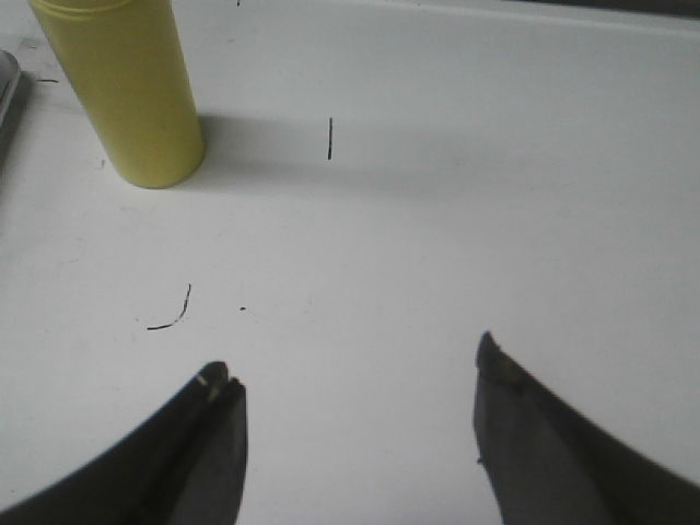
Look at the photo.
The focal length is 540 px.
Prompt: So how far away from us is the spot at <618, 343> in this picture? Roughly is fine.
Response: around 14 in

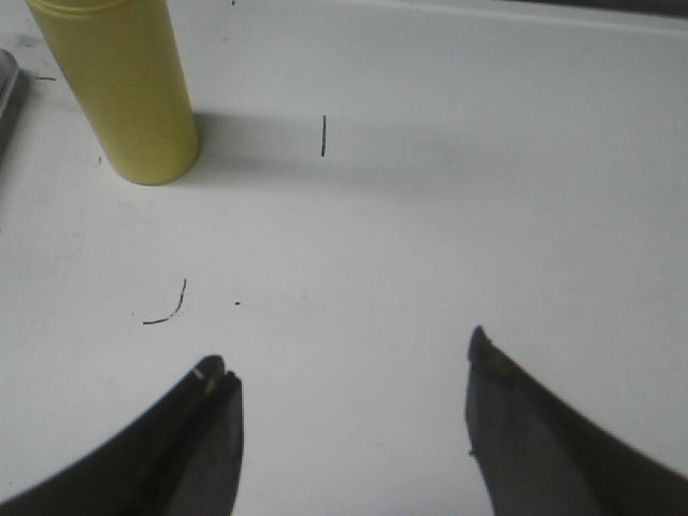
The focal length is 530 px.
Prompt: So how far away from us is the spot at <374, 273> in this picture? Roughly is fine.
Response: around 14 in

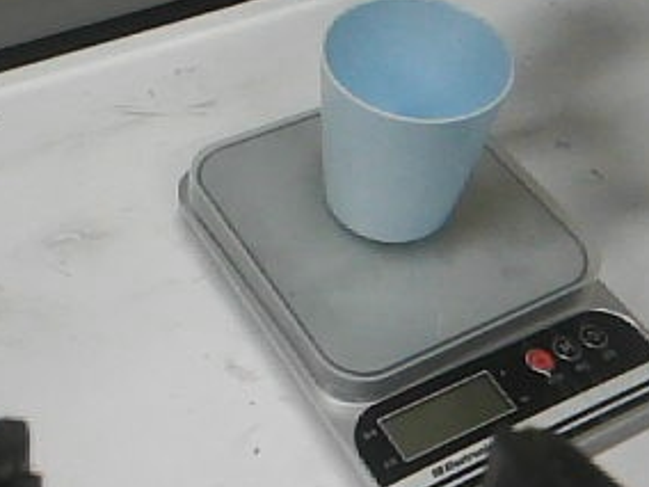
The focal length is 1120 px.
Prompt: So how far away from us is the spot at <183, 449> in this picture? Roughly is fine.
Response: around 18 in

